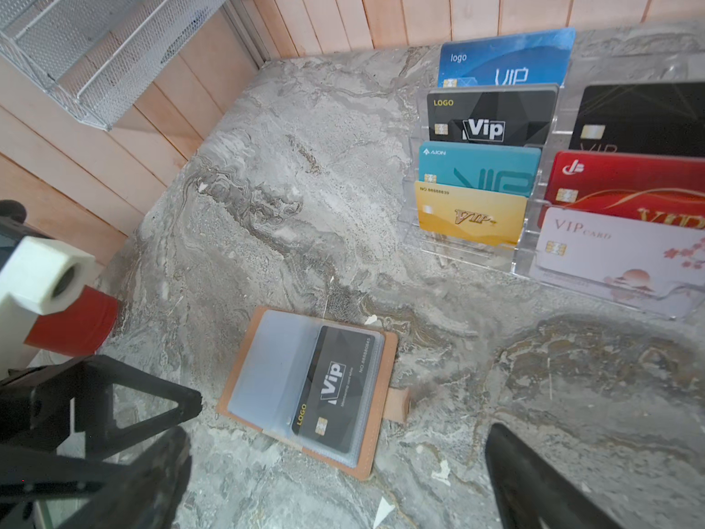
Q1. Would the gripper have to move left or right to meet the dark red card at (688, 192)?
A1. Right.

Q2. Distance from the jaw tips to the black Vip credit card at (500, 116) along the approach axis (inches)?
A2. 7.1 inches.

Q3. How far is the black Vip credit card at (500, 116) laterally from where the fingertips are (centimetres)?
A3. 12.2 centimetres right.

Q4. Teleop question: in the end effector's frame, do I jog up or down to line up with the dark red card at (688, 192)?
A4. Up.

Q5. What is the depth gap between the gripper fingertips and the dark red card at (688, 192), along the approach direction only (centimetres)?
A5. 10.5 centimetres.

